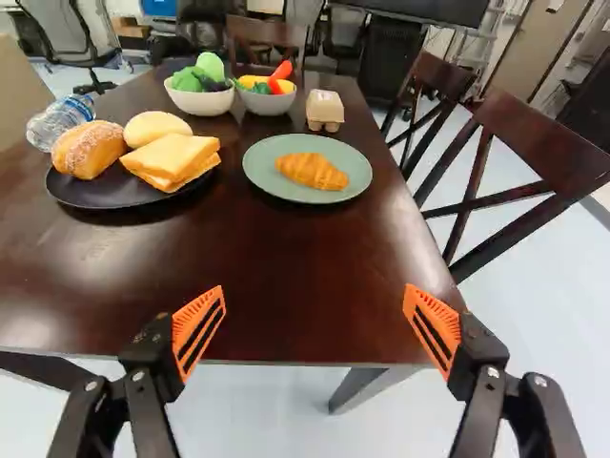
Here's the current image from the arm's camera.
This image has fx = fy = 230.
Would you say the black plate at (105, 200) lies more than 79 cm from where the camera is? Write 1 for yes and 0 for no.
0
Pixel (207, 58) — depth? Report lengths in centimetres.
54.1 cm
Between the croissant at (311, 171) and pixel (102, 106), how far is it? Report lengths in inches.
22.2 in
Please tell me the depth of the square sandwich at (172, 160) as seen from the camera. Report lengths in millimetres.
351 mm
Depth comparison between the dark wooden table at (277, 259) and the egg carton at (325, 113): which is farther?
The egg carton
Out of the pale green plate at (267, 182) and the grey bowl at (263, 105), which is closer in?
The pale green plate
